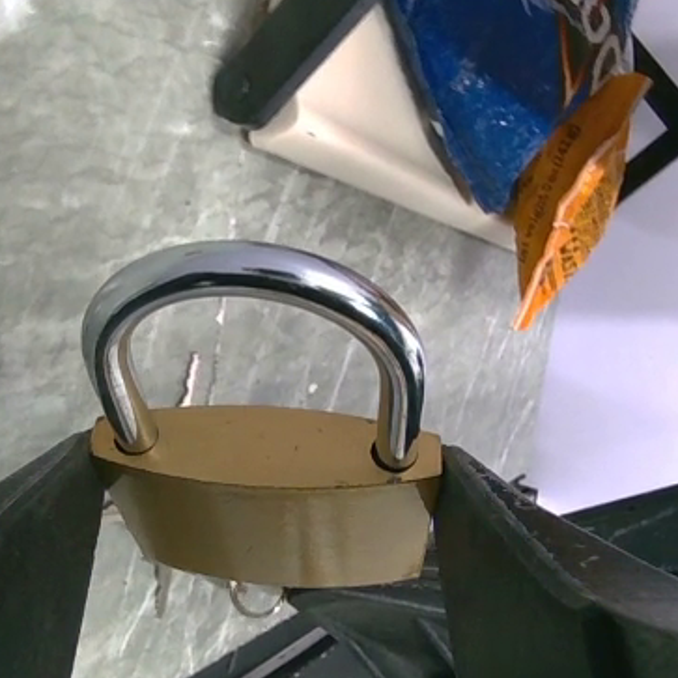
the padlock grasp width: 0.054 m
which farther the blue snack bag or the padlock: the blue snack bag
